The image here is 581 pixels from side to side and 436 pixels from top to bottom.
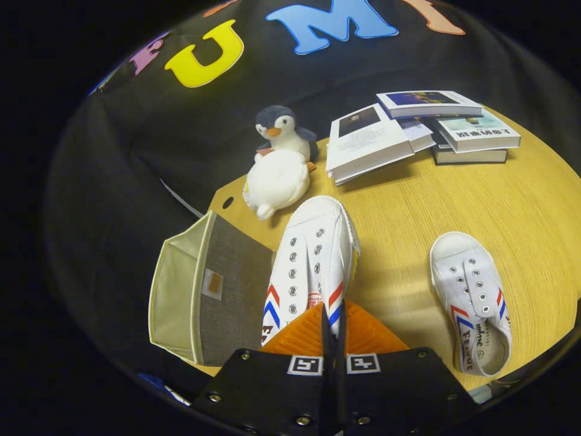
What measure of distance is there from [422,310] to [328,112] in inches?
27.71

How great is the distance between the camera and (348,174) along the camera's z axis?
1.162 feet

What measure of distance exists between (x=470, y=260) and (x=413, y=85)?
0.67 meters

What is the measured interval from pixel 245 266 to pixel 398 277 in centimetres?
24.1

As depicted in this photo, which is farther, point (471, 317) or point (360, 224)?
point (360, 224)

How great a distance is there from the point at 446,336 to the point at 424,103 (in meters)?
0.49

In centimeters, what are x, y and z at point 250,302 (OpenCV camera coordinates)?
(-7.0, 14.9, 28.4)

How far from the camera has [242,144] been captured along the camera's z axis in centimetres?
75.5

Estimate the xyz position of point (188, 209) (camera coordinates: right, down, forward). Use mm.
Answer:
(-606, -59, 1062)

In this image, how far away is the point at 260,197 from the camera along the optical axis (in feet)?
1.45

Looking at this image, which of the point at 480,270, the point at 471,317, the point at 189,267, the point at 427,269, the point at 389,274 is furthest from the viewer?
the point at 189,267

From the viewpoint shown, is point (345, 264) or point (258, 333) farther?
point (258, 333)

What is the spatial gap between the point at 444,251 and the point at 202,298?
12.30 inches

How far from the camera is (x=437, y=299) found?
0.617 ft

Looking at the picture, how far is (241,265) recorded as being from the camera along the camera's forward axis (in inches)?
12.13

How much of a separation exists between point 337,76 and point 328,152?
38.3 centimetres

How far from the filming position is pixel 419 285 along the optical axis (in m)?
0.22

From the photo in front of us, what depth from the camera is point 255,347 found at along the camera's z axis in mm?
238

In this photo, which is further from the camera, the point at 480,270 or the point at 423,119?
the point at 423,119

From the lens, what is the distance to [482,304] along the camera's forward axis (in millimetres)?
110

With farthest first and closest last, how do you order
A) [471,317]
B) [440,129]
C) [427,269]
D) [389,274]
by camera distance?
[440,129], [389,274], [427,269], [471,317]

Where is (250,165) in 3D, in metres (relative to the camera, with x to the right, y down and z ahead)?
(-0.185, -0.264, 0.838)

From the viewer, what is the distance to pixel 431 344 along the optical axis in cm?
15.6
